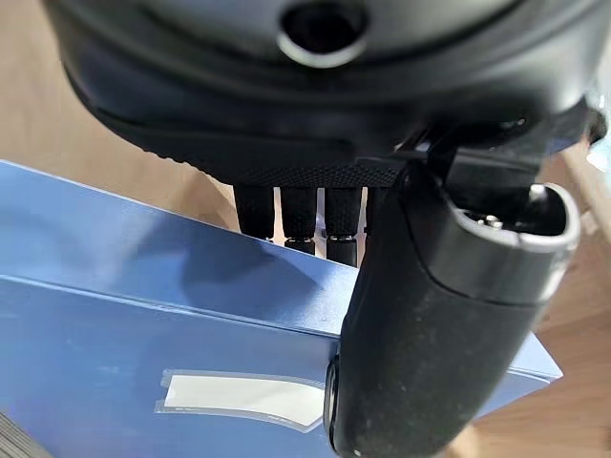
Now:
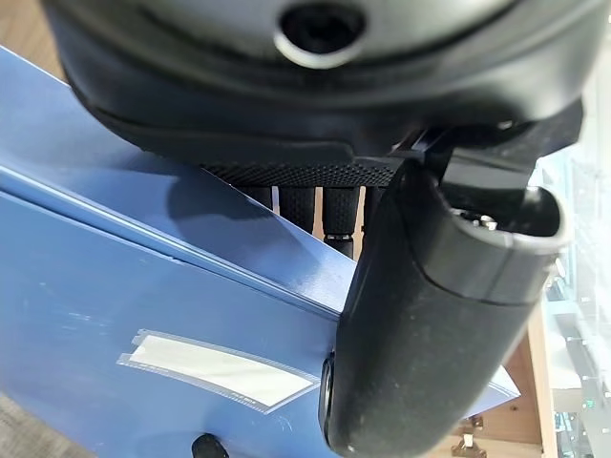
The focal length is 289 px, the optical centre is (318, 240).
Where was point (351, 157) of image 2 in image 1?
on the gripper
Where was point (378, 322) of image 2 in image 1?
on the gripper
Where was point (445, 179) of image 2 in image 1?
on the gripper
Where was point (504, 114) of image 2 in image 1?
on the gripper
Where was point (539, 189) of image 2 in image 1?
on the gripper
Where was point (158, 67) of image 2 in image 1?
on the gripper
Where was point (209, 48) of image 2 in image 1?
on the gripper
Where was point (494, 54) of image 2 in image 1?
on the gripper
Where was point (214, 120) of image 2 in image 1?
on the gripper
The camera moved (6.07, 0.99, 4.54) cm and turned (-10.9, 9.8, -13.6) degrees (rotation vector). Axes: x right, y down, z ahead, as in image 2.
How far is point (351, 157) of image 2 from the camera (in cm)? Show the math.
Match in image 1: it moves with the camera, so can't triangulate
Depth by eye ~ 6.6 cm
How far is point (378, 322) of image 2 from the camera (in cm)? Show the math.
Match in image 1: it moves with the camera, so can't triangulate
Depth by eye ~ 6.8 cm
